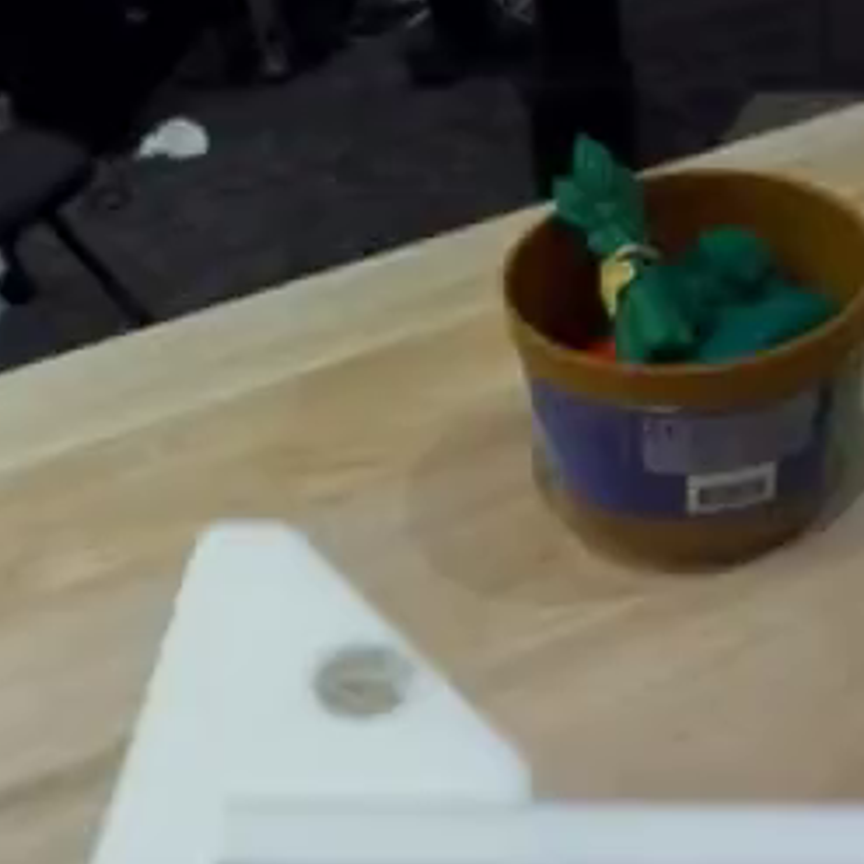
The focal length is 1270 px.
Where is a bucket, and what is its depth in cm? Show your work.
Location: (690, 452)
Endpoints: (526, 369), (862, 369)
Apparent span = 862 − 526 = 336 px
Actual span ≈ 11.7 cm
Depth = focal length × actual span ÷ apparent span = 1270 × 11.7 ÷ 336 = 44.2 cm
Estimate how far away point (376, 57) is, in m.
3.34
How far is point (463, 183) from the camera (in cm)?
269.8
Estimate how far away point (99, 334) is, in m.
2.37
